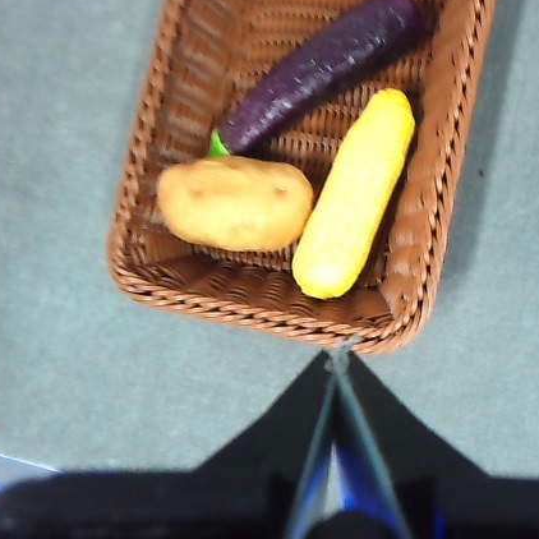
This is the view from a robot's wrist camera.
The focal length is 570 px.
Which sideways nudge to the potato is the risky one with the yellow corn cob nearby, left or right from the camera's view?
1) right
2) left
1)

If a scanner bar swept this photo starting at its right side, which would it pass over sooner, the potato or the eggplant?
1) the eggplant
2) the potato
1)

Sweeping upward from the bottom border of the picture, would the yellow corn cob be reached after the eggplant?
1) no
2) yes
1)

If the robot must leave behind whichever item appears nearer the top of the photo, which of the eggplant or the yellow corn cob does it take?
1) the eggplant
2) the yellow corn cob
2)

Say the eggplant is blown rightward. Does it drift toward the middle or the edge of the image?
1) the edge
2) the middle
1)

